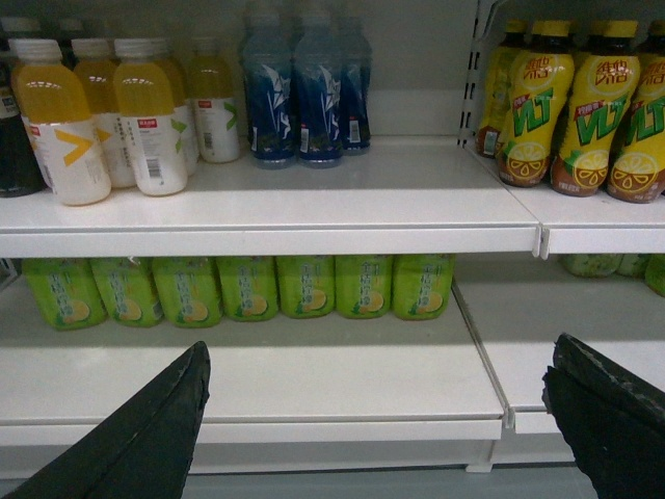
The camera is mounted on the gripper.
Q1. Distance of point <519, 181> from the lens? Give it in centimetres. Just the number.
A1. 59.4

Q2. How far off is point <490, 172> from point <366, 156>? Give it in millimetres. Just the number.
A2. 208

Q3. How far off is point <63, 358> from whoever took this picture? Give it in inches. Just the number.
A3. 26.5

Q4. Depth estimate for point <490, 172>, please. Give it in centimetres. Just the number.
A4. 66.7

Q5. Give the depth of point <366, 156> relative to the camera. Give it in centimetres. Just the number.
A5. 72.5

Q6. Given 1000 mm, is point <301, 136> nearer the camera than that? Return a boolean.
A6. True

